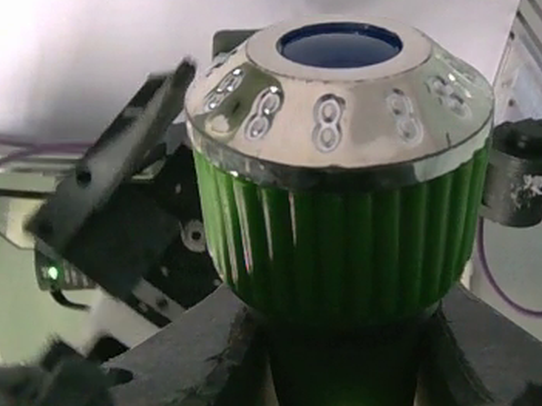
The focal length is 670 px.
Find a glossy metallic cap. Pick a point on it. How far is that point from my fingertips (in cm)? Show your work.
Where the fingertips would meet: pixel (343, 243), depth ≈ 14.9 cm
Glossy metallic cap: pixel (338, 107), depth ≈ 7.1 cm
Ahead = object depth − fingertip depth = 7.1 − 14.9 = -7.8 cm
Right of the fingertips ≈ 0.0 cm
Down from the fingertips ≈ -2.4 cm
Straight-line distance = √(ahead² + right² + down²) = √((-7.8)² + 0.0² + (-2.4)²) = 8.2 cm
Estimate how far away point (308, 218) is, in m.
0.071
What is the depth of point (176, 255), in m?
0.348
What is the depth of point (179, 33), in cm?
81.8
